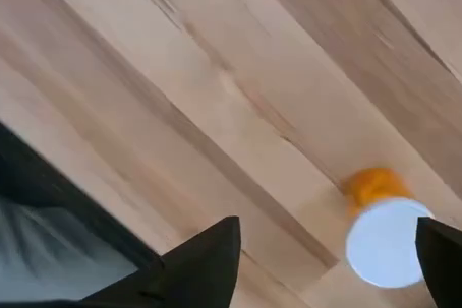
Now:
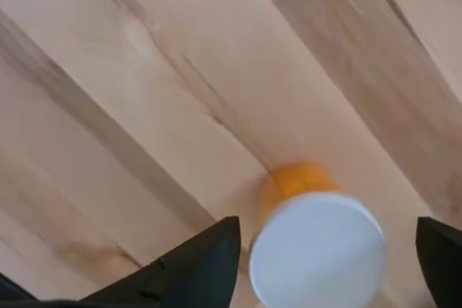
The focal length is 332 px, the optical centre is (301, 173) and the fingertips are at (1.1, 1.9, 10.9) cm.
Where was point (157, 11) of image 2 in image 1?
[239, 64]
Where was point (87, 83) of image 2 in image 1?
[197, 119]
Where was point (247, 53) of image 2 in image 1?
[304, 87]
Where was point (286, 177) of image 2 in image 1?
[359, 183]
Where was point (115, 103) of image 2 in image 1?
[216, 131]
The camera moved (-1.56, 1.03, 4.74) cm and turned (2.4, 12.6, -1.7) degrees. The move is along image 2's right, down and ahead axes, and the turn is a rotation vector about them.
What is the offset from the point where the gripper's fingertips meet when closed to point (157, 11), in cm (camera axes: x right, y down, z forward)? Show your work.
Match in image 1: (239, 64)
Lens distortion: small
With the camera's turn undone = (239, 64) rotated by (-2.4, -12.6, 1.7) degrees = (164, 69)
Disparity in y = 69 − 11 = 58 px
Pixels from centre = 69 − 173 = -104 px
Depth = (focal length × move down − pixels from centre × move ahead) ÷ disparity = (332 × 1.03 − (-104) × 4.74) ÷ 58 = (341.96 − (-492.96)) ÷ 58 = 834.92 ÷ 58 = 14.4 cm
Right of the camera ≈ -6.4 cm
Down from the camera ≈ -7.1 cm
From the fingertips = (right, down, depth) − fingertips = (-6.4, -7.1, 14.4) − (1.1, 1.9, 10.9) = (-7.5, -9.0, 3.5) cm
Between the fingers? no
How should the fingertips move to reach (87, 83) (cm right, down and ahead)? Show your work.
Match in image 1: (197, 119)
Lens distortion: small
With the camera's turn undone = (197, 119) rotated by (-2.4, -12.6, 1.7) degrees = (112, 124)
Disparity in y = 124 − 83 = 41 px
Pixels from centre = 124 − 173 = -49 px
Depth = (focal length × move down − pixels from centre × move ahead) ÷ disparity = (332 × 1.03 − (-49) × 4.74) ÷ 41 = (341.96 − (-232.26)) ÷ 41 = 574.22 ÷ 41 = 14.0 cm
Right of the camera ≈ -9.2 cm
Down from the camera ≈ -3.8 cm
From the fingertips = (right, down, depth) − fingertips = (-9.2, -3.8, 14.0) − (1.1, 1.9, 10.9) = (-10.3, -5.7, 3.1) cm
Between the fingers? no
